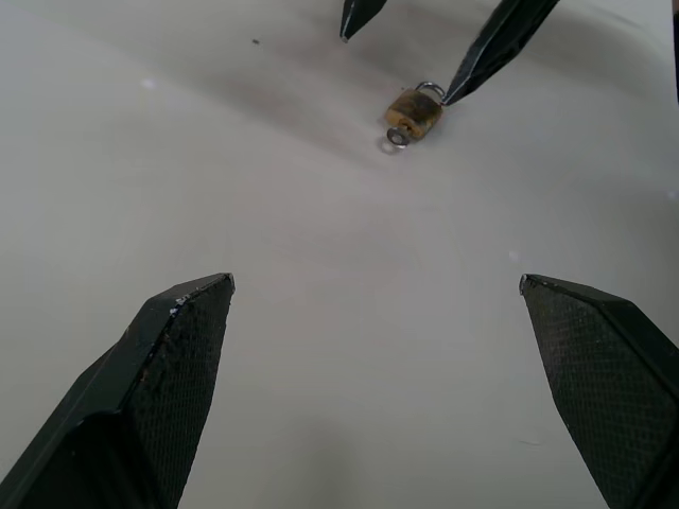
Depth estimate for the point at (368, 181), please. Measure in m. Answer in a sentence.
The z-distance from the camera to the point at (368, 181) is 0.194m.
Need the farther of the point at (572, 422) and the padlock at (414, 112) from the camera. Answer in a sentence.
Of the point at (572, 422) and the padlock at (414, 112), the more remote from the camera is the padlock at (414, 112).
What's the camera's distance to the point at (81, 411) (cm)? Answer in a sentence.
The point at (81, 411) is at a depth of 5.5cm.
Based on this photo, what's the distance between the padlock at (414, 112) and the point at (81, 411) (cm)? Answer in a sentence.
Measured in 3D, the distance from the padlock at (414, 112) to the point at (81, 411) is 19.3cm.
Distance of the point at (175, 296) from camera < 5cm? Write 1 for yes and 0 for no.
0
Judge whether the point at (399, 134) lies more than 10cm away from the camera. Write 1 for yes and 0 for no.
1
